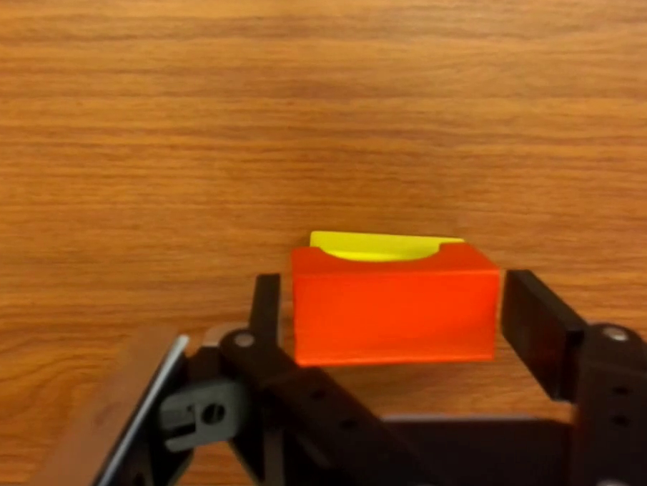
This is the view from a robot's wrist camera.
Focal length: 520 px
### Estimate the distance from the camera to the red block near [396, 316]. Roughly is fine.
0.15 m

### Could you estimate how far the surface at [71, 71] is from the camera? Roughly is fine.
0.19 m

### Could you work out the distance between the surface at [544, 211] and the red block near [396, 316]? Roughly is fine.
0.10 m

### I want to know how far the surface at [542, 331] is from the camera. Roughly is fine.
0.14 m

### Next, the distance between the surface at [545, 227] and the surface at [608, 11]. Roughly is fine.
0.08 m

### i need the depth for the surface at [545, 227]
Roughly is fine.
0.22 m

### Give me the depth of the surface at [608, 11]. Roughly is fine.
0.19 m

### For this image, determine the depth of the surface at [375, 232]. Roughly is fine.
0.21 m

